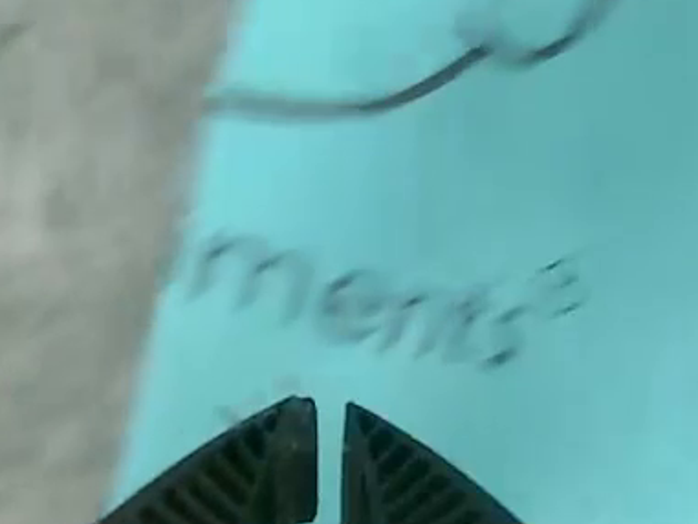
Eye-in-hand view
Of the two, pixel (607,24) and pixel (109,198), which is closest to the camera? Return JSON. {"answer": "pixel (607,24)"}
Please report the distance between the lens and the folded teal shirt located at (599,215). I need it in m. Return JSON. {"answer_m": 0.160}
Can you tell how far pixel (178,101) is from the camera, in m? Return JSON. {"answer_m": 0.172}
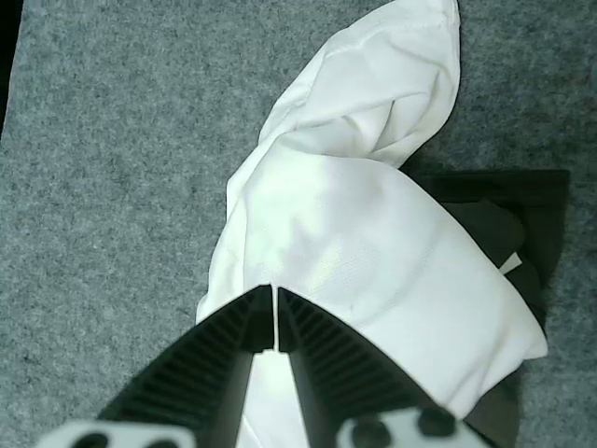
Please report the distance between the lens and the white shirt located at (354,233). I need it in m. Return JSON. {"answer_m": 0.199}
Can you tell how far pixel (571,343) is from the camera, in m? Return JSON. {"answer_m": 0.223}
